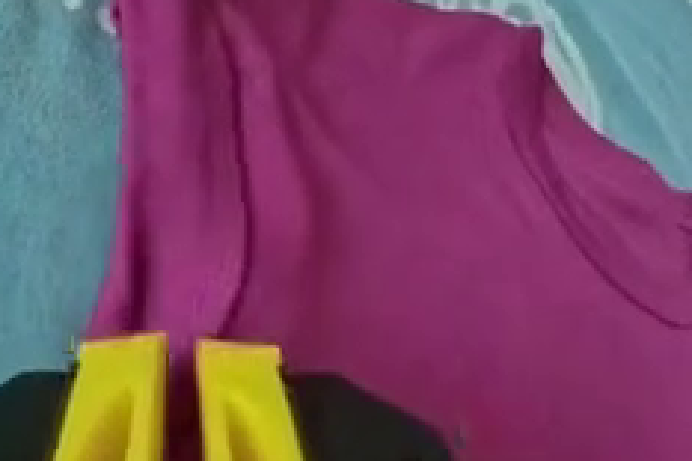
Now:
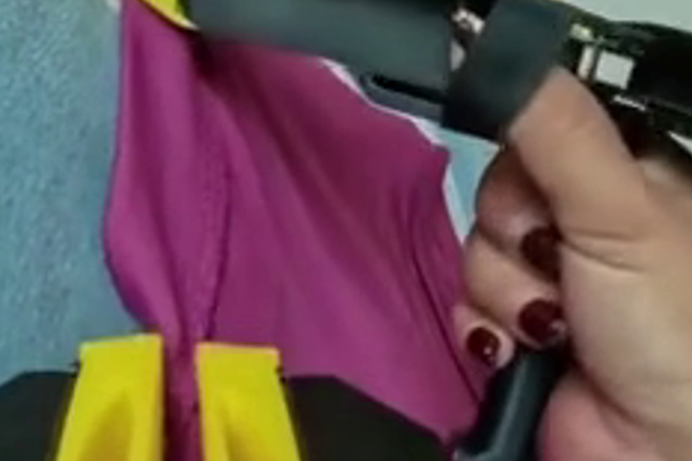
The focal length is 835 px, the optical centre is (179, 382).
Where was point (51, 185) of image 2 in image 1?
[55, 237]
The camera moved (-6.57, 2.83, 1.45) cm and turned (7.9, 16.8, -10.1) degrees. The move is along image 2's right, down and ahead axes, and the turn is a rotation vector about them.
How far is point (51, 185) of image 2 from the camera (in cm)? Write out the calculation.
In image 1: (55, 237)
Lens distortion: small
Without the rotation = (55, 237) rotated by (-7.9, -16.8, 10.1) degrees = (-189, 303)
Shift in x = -189 - 51 = -240 px
Pixels from centre = -189 - 179 = -368 px
Depth = (focal length * move right - pixels from centre * move ahead) / shift = (835 * (-6.57) - (-368) * 1.45) / (-240) = (-5485.95 - (-533.6)) / (-240) = -4952.35 / (-240) = 20.6 cm
